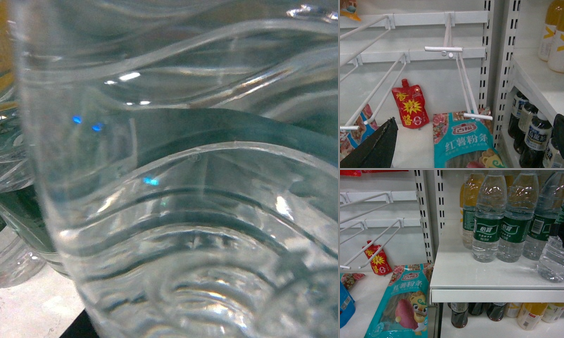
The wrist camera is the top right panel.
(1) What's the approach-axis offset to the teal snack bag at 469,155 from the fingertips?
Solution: ~26.2 centimeters.
